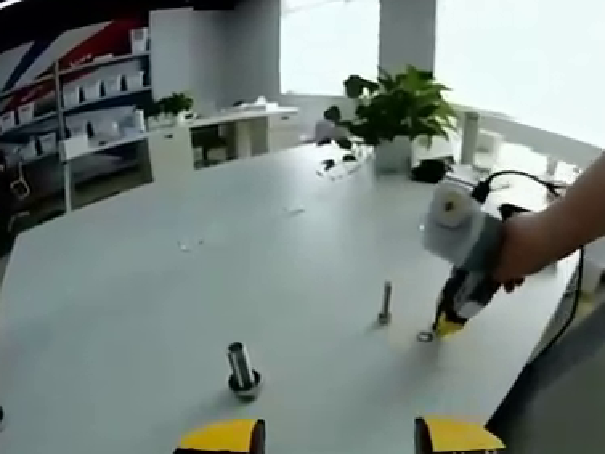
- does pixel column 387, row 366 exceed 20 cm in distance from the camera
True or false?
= true
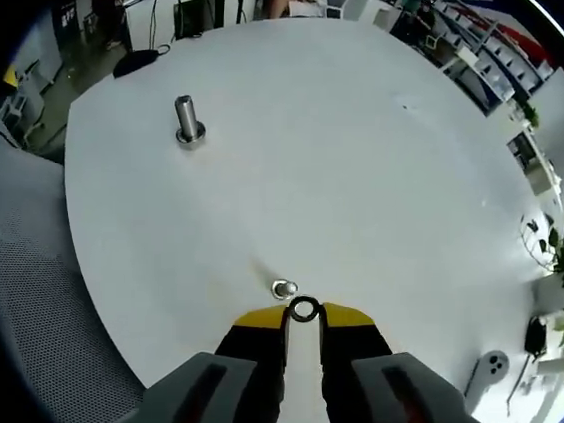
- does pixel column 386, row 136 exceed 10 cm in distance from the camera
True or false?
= true
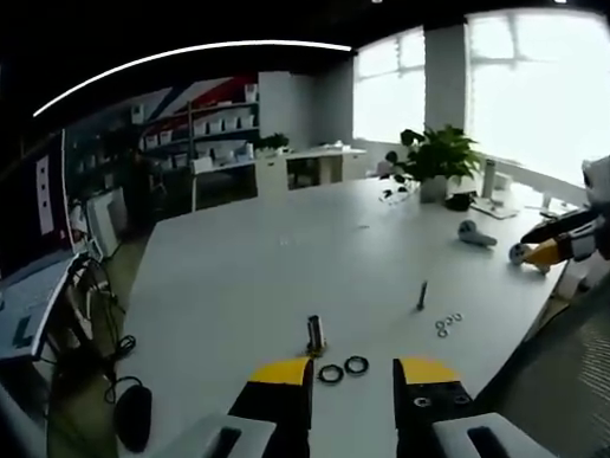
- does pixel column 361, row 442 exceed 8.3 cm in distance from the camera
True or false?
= true
